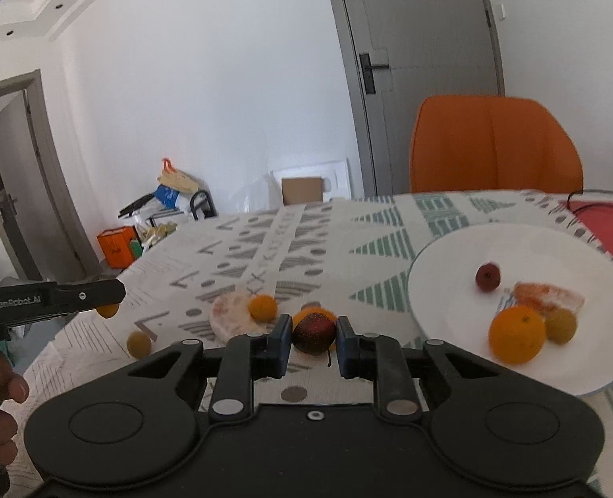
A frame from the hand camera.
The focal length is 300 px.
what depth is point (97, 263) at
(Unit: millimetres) 2246 mm
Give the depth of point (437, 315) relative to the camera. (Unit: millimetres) 195 mm
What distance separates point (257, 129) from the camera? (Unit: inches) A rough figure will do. 63 in
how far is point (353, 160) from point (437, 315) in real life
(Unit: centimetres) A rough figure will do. 151 cm
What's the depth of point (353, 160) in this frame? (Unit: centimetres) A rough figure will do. 159 cm
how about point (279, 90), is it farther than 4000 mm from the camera No
